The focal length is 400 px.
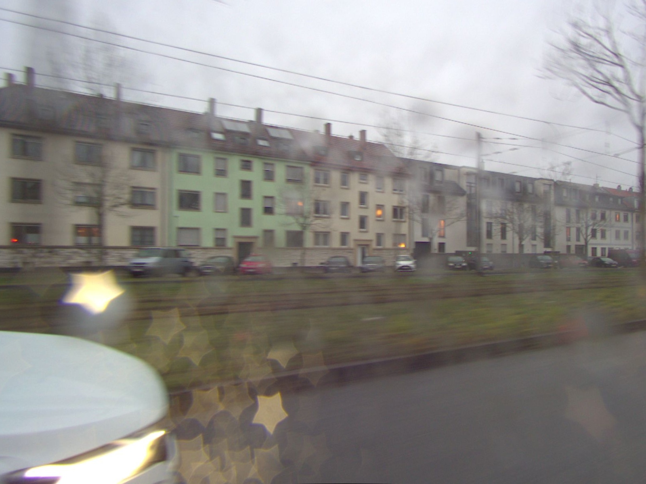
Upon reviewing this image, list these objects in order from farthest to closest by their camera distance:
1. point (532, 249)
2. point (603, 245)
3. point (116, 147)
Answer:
point (603, 245), point (532, 249), point (116, 147)

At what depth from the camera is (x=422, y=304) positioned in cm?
884

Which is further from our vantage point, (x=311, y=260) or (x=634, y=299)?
(x=311, y=260)

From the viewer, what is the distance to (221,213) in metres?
36.9

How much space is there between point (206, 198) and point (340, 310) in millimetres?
30525

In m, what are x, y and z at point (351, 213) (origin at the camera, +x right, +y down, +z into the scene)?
(3.18, -2.95, 43.18)

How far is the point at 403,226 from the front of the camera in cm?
4635

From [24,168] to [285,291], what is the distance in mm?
28547

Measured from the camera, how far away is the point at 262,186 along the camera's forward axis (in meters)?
38.7

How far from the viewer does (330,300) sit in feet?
32.7

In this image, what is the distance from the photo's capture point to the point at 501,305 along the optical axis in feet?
27.4

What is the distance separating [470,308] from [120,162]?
32.8m

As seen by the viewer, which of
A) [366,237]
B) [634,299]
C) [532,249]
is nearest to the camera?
[634,299]

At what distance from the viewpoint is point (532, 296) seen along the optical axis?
1022 cm

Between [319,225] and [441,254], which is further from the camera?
[441,254]

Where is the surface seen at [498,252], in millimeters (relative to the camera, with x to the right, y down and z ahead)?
(24238, 1449, 53632)

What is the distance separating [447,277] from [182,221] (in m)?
24.9

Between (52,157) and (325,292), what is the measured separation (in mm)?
29304

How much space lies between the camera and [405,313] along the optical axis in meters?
7.67

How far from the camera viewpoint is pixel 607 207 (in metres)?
66.8

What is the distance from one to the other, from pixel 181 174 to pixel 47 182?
31.0ft

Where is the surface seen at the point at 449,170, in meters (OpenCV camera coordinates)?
(16.74, -9.21, 51.87)

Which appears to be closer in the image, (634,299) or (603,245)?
(634,299)
